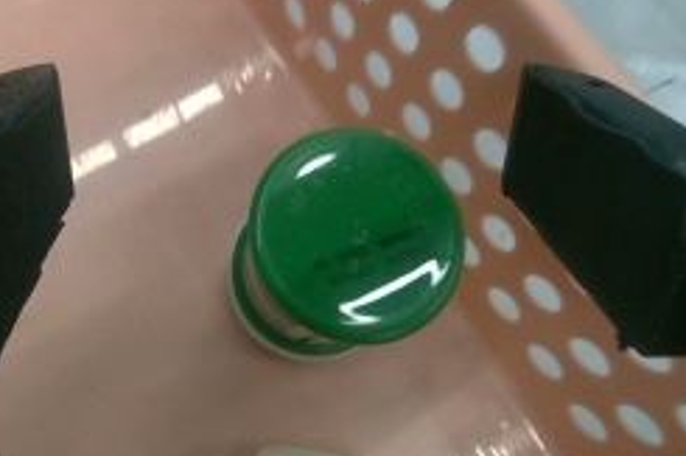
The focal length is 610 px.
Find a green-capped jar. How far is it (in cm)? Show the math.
Location: (351, 244)
Opposite edges: (317, 136), (367, 343)
Span in the image = sqrt((367 - 317)^2 + (343 - 136)^2) = 213 px
True span: about 3.7 cm
Distance = focal length * true span / span in the image = 610 * 3.7 / 213 = 10.6 cm
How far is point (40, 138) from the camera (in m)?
0.10
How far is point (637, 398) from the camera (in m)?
0.11
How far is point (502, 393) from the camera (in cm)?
15.3
